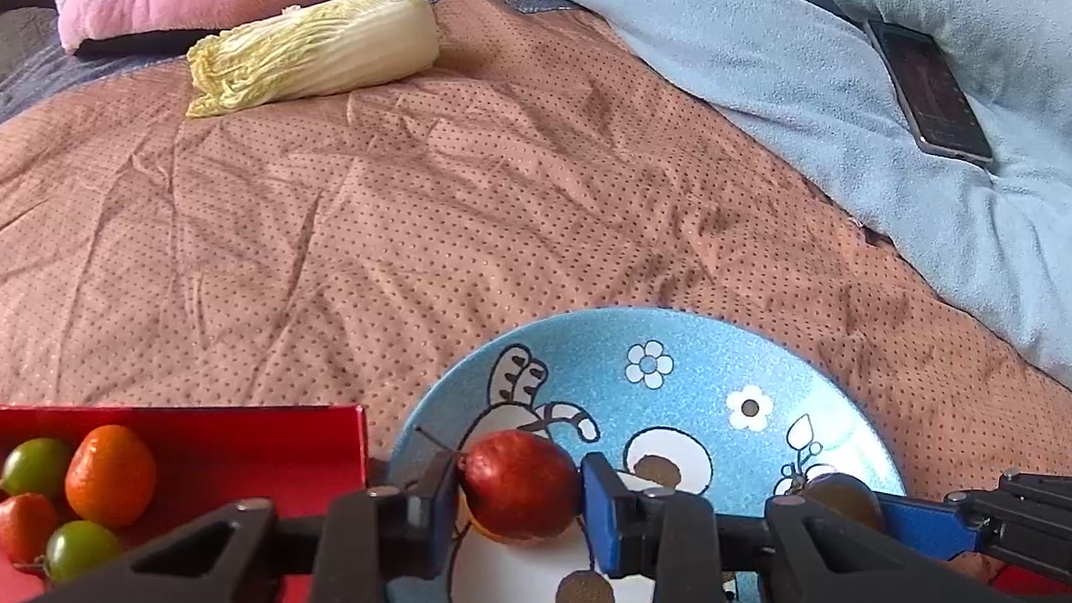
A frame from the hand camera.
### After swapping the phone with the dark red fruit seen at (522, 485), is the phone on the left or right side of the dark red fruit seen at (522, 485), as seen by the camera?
left

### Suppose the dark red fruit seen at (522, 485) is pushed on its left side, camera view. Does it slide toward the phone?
yes

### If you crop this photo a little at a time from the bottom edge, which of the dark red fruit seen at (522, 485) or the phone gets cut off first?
the dark red fruit

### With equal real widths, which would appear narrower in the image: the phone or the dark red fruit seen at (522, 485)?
the phone

